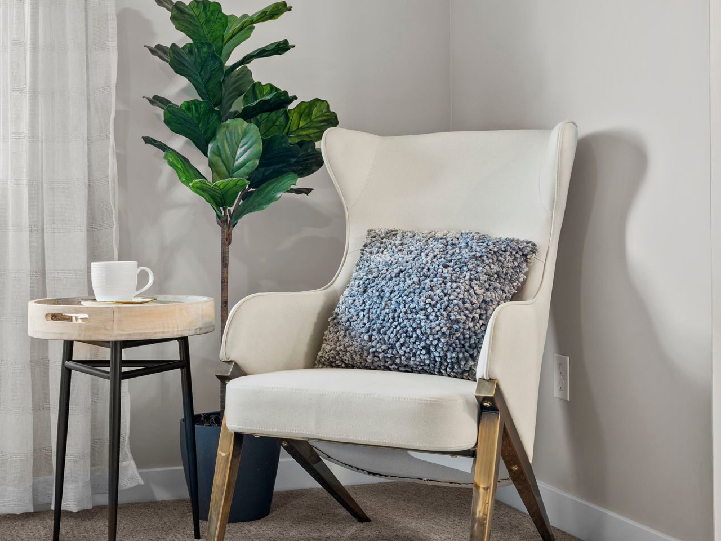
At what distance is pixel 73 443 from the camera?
2.33 m

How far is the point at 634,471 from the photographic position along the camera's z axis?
2.05 m

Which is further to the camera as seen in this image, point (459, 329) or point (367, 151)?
point (367, 151)

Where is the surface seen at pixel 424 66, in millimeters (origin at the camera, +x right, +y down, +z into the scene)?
(211, -670, 2868)

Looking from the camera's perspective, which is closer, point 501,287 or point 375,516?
point 501,287

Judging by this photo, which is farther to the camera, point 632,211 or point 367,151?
point 367,151

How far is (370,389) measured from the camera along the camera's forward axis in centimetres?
174

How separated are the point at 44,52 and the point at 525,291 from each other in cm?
140

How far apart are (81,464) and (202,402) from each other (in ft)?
1.39

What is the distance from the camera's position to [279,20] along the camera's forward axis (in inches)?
105

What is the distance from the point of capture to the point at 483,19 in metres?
2.70

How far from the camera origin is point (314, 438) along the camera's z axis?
1756 mm

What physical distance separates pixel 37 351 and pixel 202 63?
0.89 meters

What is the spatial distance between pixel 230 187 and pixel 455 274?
599 mm

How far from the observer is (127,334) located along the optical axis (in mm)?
1885

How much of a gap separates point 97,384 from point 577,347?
1274 mm

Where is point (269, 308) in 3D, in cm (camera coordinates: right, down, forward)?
(-21, 9, 206)

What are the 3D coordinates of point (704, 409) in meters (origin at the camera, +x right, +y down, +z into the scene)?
(0.71, 0.29, 1.85)

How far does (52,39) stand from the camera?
2.32 m

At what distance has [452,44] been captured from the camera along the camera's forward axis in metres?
2.88

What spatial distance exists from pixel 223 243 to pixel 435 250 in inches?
24.6
